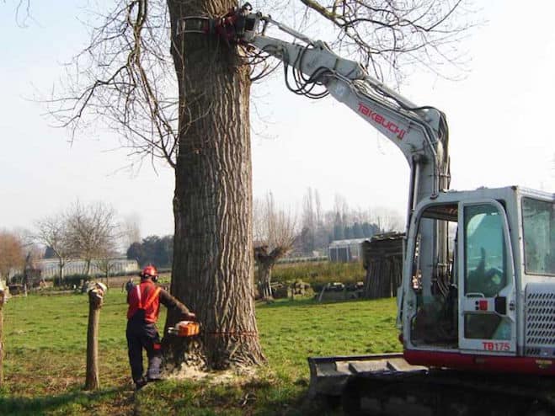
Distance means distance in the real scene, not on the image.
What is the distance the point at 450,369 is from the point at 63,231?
55.2 meters

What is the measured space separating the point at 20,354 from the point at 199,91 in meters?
7.93

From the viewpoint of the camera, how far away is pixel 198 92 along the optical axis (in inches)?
412

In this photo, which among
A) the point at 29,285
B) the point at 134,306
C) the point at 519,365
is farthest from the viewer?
the point at 29,285

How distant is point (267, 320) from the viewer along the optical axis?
22515 mm

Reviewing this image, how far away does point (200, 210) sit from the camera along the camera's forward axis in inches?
403

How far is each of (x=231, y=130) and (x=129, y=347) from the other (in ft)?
11.0

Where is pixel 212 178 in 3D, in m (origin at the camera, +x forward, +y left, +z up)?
(10.30, 0.91, 0.42)

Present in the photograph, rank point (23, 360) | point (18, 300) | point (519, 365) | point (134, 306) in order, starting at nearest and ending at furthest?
point (519, 365) < point (134, 306) < point (23, 360) < point (18, 300)

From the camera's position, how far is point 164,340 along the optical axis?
10062 millimetres

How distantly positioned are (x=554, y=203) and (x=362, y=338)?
30.8ft

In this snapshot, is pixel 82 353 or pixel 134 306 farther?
pixel 82 353

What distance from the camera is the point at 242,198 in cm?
1048

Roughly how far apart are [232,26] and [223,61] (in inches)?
20.7

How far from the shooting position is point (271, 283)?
1526 inches

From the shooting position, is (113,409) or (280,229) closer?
(113,409)

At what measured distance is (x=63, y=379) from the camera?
37.7ft

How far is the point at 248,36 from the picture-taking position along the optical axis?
421 inches

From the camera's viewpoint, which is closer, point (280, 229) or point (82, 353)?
point (82, 353)

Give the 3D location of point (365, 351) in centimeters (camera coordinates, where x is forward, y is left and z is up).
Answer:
(1402, -169, -274)

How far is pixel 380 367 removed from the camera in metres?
9.54

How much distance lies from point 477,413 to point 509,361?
0.71 metres

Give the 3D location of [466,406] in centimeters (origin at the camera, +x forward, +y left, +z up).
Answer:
(730, -189, -197)
